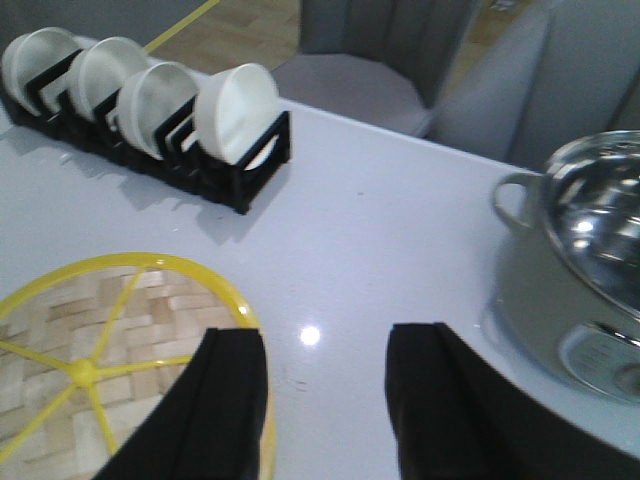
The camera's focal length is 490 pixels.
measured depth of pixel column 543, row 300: 43.1 cm.
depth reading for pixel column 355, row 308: 53.0 cm.
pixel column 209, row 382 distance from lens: 9.4 cm.
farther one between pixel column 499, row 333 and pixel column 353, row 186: Pixel column 353, row 186.
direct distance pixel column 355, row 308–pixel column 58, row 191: 40.9 cm.
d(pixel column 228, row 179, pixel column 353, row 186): 16.3 cm.
